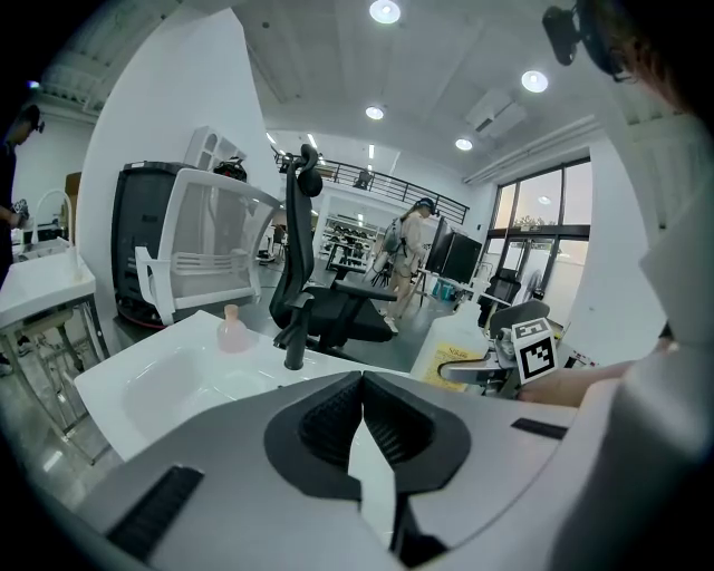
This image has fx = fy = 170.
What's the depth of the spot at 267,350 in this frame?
The spot at 267,350 sits 38.3 centimetres from the camera.
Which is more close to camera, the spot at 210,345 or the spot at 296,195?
Of the spot at 210,345 and the spot at 296,195, the camera is closer to the spot at 210,345.
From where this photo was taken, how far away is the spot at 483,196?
The spot at 483,196 lies at roughly 460.1 centimetres from the camera.
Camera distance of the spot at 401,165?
Looking through the camera, the spot at 401,165 is about 493.7 centimetres away.
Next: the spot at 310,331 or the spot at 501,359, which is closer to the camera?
The nearer to the camera, of the spot at 310,331 and the spot at 501,359, is the spot at 501,359.
